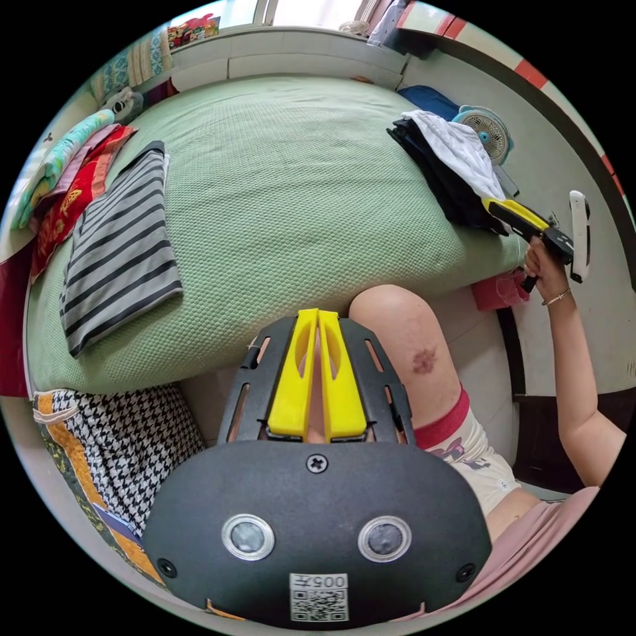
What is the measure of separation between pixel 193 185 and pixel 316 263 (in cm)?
32.0

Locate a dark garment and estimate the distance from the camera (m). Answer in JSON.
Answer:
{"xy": [440, 179], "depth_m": 0.318}

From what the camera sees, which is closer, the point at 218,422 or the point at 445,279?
the point at 445,279

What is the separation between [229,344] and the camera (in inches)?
11.21

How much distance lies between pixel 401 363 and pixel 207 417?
32.36 inches

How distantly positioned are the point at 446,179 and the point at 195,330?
2.044 feet

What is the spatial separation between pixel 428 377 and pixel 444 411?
0.250ft

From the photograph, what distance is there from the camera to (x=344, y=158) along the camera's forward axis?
13.76 inches

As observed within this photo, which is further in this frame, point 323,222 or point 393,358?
point 323,222

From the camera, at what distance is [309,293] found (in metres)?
0.300

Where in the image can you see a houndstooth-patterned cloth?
(119, 437)

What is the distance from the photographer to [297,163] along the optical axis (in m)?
0.323

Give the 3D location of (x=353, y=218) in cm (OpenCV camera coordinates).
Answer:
(6.4, -19.8, 32.2)

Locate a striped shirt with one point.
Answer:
(119, 245)

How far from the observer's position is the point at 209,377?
68.7 centimetres

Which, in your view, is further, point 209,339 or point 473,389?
point 473,389

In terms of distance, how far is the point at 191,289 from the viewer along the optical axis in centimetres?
26.0

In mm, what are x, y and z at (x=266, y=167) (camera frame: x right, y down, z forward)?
(-115, -331, 308)

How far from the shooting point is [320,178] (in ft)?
1.071

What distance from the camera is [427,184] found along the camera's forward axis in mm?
381
